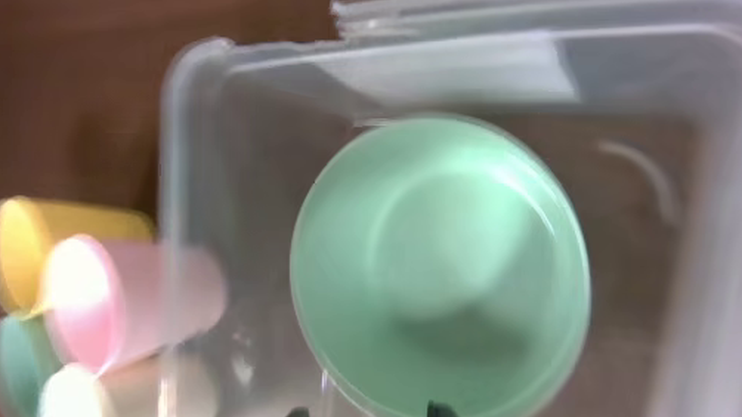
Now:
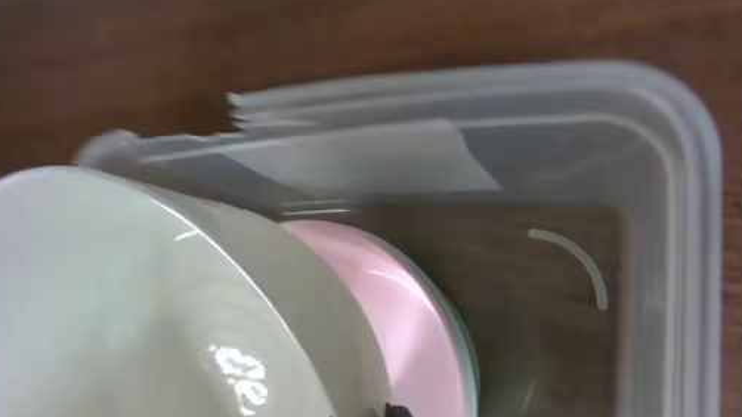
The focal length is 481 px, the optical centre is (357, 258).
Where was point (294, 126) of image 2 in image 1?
[390, 35]
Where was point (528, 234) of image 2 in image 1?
[599, 147]
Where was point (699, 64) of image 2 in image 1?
out of view
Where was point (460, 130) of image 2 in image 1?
[557, 41]
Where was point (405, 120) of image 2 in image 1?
[504, 30]
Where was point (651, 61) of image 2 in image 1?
out of view
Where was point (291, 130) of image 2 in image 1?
[387, 40]
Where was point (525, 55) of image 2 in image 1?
out of view
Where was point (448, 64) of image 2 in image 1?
out of view
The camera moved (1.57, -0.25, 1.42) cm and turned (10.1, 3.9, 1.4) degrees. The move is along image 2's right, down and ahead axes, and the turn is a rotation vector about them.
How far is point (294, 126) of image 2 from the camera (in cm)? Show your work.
In image 1: (390, 35)
Lens distortion: small
With the camera's turn undone = (390, 35) rotated by (-10.1, -3.9, -1.4) degrees = (352, 131)
Disparity in x = 352 - 294 = 58 px
Pixels from centre = 352 - 357 = -5 px
Depth = (focal length · move right - pixels from centre · move ahead) / disparity = (481 · 1.57 - (-5) · 1.42) / 58 = (755.17 - (-7.1)) / 58 = 762.27 / 58 = 13.1 cm
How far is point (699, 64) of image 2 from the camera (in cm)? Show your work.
In image 1: out of view, so can't triangulate
Depth by eye ≈ 16.0 cm
